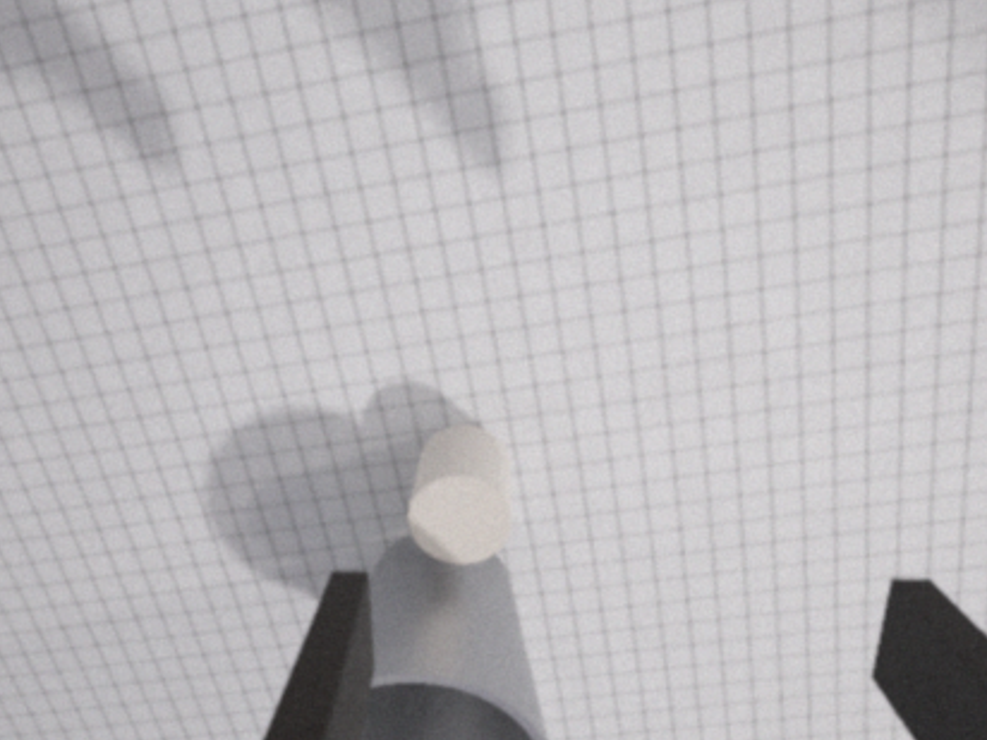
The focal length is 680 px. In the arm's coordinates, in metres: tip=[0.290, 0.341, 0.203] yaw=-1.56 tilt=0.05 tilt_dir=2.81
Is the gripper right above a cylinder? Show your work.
Cylinder: at (461, 496)
Where the gripper would land: (560, 354)
Offset right in the picture ~ -0.036 m
Offset up in the picture ~ -0.039 m
Picture right, in the arm's axes = (cos(yaw), sin(yaw)) = (cos(-1.56), sin(-1.56)) = (0.011, -1.000)
Picture up, in the arm's axes = (-sin(yaw), cos(yaw)) = (1.000, 0.011)
Move = offset right * picture right + offset up * picture up = -0.036 * (0.011, -1.000) + (-0.039) * (1.000, 0.011) = (-0.039, 0.036) m
Goal = tip + move = (0.290, 0.341) + (-0.039, 0.036) = (0.251, 0.377) m
Distance to move = sqrt((-0.039)**2 + 0.036**2) = 0.053 m
Lined up (within 0.02 m)? 0.053 >= 0.02, so no
